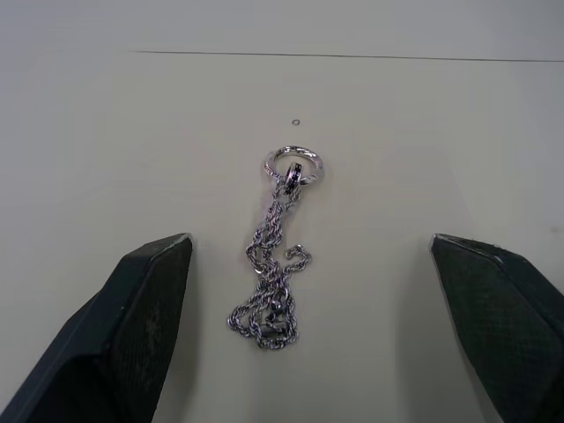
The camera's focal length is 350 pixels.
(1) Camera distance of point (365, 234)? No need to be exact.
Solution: 11 cm.
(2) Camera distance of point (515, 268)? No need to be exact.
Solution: 7 cm.
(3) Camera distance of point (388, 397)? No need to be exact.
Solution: 8 cm.
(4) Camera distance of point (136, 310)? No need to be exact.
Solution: 6 cm.
